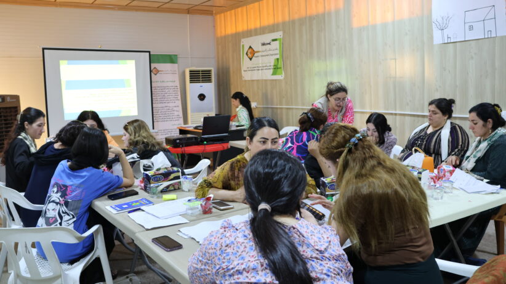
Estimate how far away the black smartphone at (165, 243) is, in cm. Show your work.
Opposite edges: (151, 239), (182, 247)
Real size across the line of sight ≈ 15.0 cm
Apparent size = √((182 − 151)² + (247 − 239)²) = 32 px
Focal length ≈ 420 px
Distance = focal length × real size / apparent size = 420 × 15.0 / 32 = 196.9 cm
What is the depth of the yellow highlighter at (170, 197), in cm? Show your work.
Opposite edges: (161, 198), (177, 196)
Real size across the line of sight ≈ 10.3 cm
Apparent size = √((177 − 161)² + (198 − 196)²) = 16 px
Distance = focal length × real size / apparent size = 420 × 10.3 / 16 = 270.4 cm
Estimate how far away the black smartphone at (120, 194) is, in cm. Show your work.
Opposite edges: (108, 198), (137, 191)
Real size across the line of sight ≈ 21.0 cm
Apparent size = √((137 − 108)² + (198 − 191)²) = 30 px
Distance = focal length × real size / apparent size = 420 × 21.0 / 30 = 294.0 cm
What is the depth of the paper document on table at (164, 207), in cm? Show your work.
Opposite edges: (141, 208), (193, 198)
Real size across the line of sight ≈ 32.0 cm
Apparent size = √((193 − 141)² + (208 − 198)²) = 53 px
Distance = focal length × real size / apparent size = 420 × 32.0 / 53 = 253.6 cm
